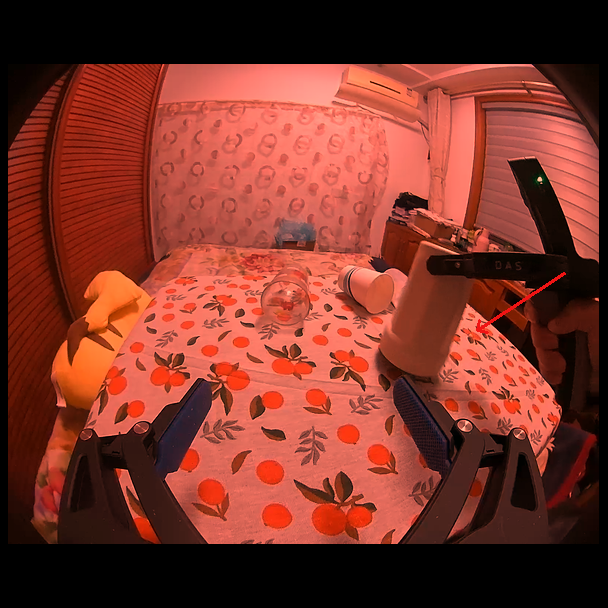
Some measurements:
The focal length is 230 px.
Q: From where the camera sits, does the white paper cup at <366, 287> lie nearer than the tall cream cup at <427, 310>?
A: no
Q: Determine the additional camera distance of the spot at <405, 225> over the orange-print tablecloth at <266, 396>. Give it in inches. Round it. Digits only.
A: 70
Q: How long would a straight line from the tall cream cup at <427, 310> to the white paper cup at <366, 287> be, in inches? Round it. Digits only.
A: 6
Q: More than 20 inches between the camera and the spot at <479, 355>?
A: no
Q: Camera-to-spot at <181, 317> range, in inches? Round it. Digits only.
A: 12
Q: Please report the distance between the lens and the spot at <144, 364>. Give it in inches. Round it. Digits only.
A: 8
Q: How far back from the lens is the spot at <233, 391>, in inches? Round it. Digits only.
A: 8
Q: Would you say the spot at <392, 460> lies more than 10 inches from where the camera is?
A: no
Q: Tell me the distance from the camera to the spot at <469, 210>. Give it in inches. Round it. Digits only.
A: 59
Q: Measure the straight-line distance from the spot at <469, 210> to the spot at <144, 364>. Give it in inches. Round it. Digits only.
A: 93
